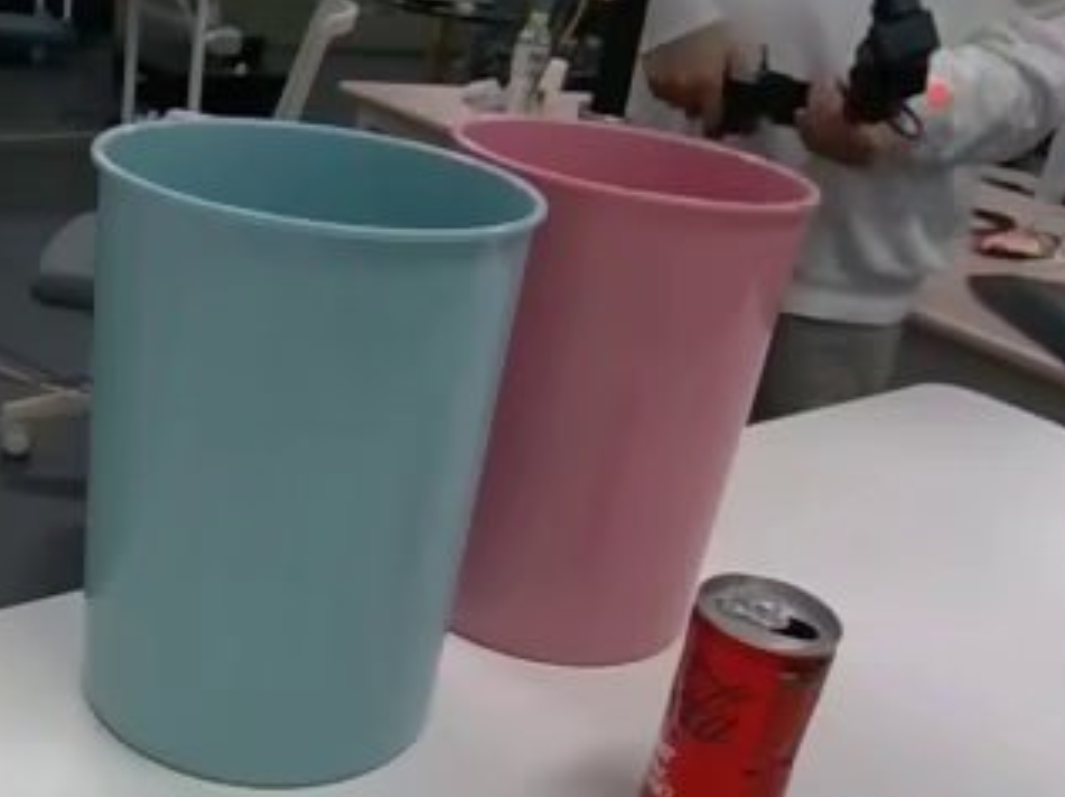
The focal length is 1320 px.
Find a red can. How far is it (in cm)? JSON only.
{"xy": [750, 670], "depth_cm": 41.9}
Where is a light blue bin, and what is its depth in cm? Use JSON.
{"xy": [297, 388], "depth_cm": 38.6}
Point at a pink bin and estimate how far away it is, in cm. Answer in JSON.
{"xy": [650, 307], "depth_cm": 49.2}
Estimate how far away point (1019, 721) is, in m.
0.591
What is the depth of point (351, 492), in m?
0.407
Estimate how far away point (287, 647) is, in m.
0.433
